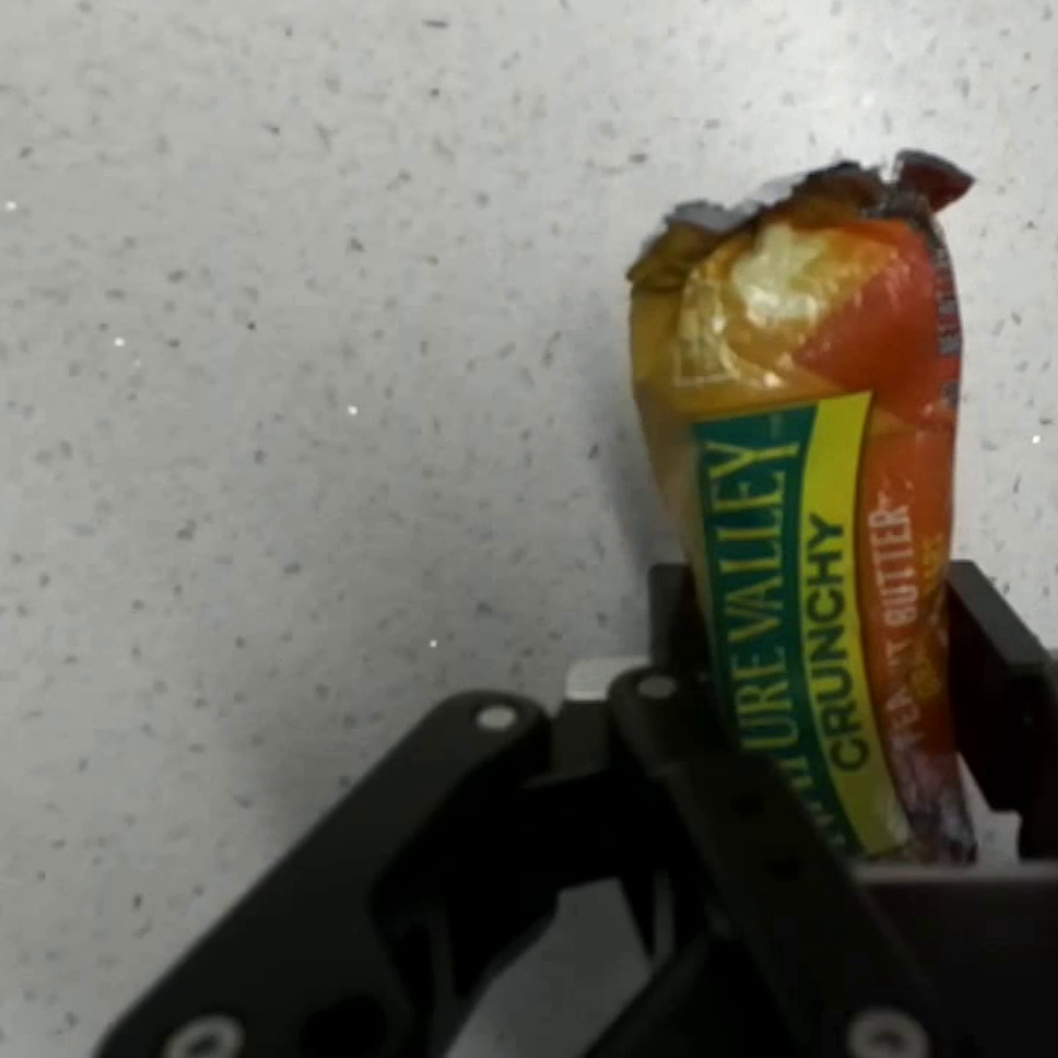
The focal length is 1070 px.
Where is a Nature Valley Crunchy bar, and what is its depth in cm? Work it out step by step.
Pixel: (816, 544)
Edges: (664, 507), (952, 506)
Size in pixels = √((952 − 664)² + (507 − 506)²) = 288 px
True size ≈ 3.8 cm
Distance = focal length × true size / size in pixels = 1070 × 3.8 / 288 = 14.1 cm
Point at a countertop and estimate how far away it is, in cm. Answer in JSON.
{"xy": [184, 368], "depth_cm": 19.3}
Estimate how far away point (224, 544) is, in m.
0.201
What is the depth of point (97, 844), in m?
0.215
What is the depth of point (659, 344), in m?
0.135
